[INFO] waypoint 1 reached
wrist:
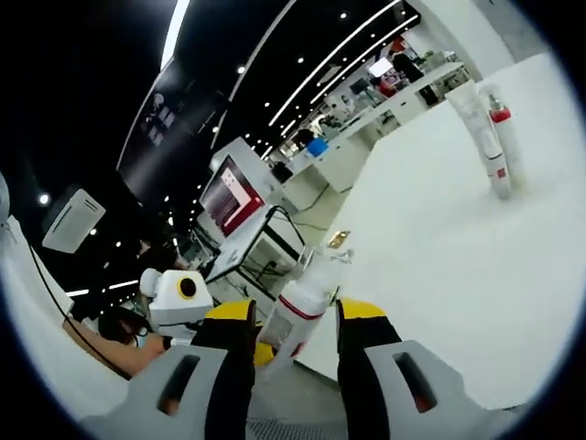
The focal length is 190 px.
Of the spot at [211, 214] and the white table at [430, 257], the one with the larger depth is the spot at [211, 214].
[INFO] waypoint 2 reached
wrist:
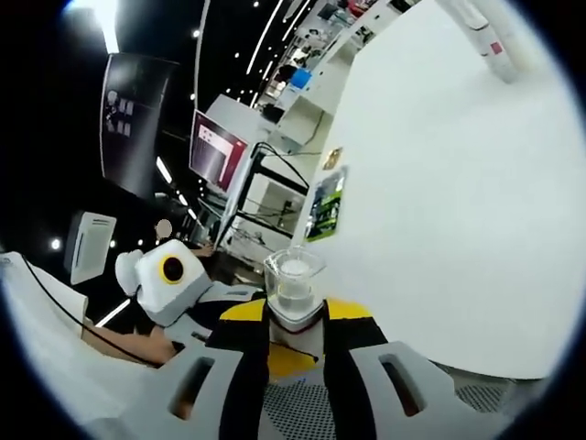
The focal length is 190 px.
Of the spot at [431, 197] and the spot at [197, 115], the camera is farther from the spot at [197, 115].
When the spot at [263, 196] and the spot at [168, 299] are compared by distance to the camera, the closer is the spot at [168, 299].
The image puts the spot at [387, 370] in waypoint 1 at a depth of 4.2cm.
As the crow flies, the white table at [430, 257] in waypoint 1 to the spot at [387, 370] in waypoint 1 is 29.0cm.
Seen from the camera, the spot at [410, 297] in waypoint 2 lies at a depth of 15.9cm.
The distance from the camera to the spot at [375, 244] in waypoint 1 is 40.5cm.
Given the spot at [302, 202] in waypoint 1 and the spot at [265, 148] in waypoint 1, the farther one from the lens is the spot at [265, 148] in waypoint 1.
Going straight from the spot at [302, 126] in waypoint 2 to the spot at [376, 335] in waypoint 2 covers 389.3cm.
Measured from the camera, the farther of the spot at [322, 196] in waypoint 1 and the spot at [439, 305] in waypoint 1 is the spot at [322, 196] in waypoint 1.
